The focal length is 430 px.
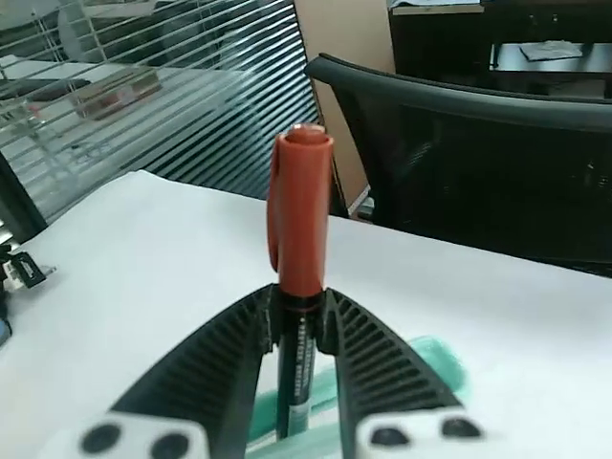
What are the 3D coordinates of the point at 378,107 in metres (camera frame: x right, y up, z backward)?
(0.067, 0.130, -0.459)

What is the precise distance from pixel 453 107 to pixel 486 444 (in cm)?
35.5

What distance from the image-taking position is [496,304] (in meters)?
0.416

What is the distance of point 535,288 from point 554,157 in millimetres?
128

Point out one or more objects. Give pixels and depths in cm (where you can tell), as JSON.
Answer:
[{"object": "teal pouch", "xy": [435, 367]}, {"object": "pen", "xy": [299, 205], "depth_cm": 11.5}]

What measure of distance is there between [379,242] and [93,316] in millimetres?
333

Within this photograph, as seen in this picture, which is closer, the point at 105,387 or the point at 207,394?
the point at 207,394

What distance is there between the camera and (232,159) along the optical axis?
100.1 cm

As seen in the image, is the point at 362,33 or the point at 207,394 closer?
the point at 207,394

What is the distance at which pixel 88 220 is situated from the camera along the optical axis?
638mm

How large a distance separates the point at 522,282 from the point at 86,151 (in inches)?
27.24

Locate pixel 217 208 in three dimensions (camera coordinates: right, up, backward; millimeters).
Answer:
(-139, 30, -612)

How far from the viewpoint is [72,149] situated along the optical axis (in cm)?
71.5

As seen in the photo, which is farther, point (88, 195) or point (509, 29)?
point (509, 29)

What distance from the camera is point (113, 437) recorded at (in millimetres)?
72

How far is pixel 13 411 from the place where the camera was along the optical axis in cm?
40.1

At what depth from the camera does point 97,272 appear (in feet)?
1.779

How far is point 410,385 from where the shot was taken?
0.091 m
